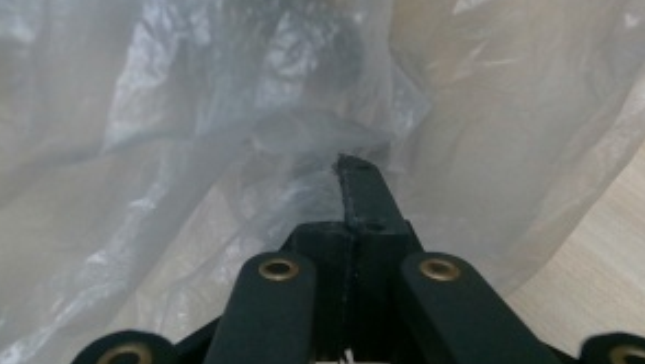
the point at (637, 233) to the point at (468, 167) straight line (cm):
6.1
the point at (194, 27) camera depth (cm):
19.6
camera depth of the point at (468, 167) (cm):
19.2
the point at (632, 251) observed depth (cm):
17.5
direct distance the point at (194, 27)–the point at (112, 299) (cm):
11.6
